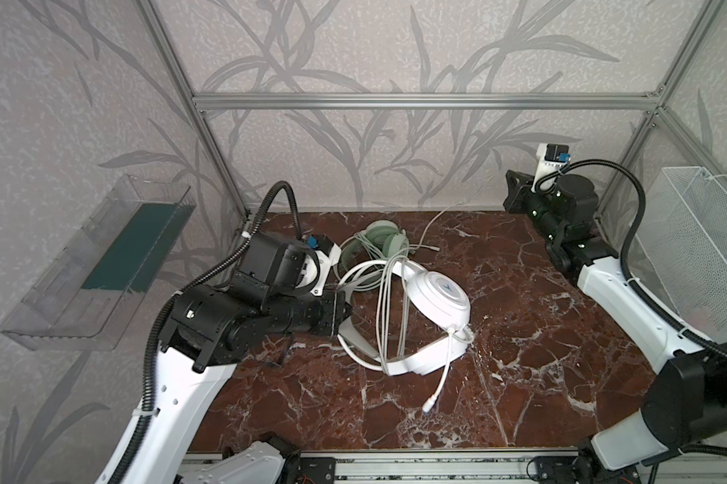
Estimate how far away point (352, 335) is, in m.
0.594
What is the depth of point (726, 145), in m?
0.802
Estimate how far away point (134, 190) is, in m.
0.788
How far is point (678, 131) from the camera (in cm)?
90.3
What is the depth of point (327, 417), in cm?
82.8
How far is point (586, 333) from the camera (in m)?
0.960
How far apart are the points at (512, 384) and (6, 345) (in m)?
0.908
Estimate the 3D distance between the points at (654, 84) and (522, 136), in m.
0.337
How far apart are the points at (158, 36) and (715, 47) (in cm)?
121.8
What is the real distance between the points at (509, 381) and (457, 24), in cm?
83.3
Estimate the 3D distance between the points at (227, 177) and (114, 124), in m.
0.393
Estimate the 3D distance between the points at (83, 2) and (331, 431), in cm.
94.4
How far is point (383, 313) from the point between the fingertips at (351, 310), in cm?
10.1
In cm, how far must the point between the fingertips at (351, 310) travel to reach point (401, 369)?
14.3
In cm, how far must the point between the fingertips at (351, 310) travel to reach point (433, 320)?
19.3
